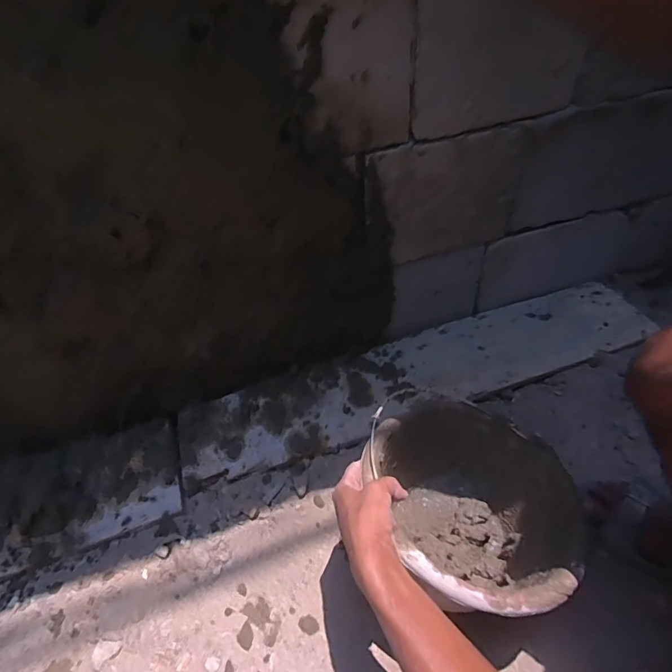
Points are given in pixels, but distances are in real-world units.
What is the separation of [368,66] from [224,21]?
170 millimetres

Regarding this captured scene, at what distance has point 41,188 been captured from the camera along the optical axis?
475 mm

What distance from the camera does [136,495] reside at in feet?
2.214

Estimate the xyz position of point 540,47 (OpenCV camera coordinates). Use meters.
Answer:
(0.263, -0.370, 0.546)

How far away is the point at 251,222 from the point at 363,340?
1.115ft

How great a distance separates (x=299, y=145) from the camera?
53.9 centimetres

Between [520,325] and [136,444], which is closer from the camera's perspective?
[136,444]

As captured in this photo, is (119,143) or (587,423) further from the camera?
(587,423)

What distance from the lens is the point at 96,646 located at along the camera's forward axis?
1.793 ft

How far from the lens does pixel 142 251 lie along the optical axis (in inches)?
21.86

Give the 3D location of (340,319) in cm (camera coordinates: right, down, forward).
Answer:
(0.8, -2.9, 76.5)

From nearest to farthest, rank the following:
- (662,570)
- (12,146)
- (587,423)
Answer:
(12,146)
(662,570)
(587,423)

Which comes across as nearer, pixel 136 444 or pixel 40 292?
pixel 40 292

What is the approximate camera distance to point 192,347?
2.299 ft

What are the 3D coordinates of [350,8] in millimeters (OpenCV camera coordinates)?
(16, -353, 459)

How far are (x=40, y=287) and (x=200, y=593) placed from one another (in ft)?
1.521

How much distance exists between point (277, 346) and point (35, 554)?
1.561ft

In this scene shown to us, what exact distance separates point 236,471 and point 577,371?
62.6 cm

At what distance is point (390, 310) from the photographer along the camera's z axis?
2.620ft

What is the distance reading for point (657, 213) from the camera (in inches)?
32.94

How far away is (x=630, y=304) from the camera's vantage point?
33.67 inches

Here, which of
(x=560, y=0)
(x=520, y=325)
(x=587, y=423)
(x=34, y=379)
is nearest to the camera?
(x=560, y=0)

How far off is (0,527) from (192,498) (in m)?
0.289
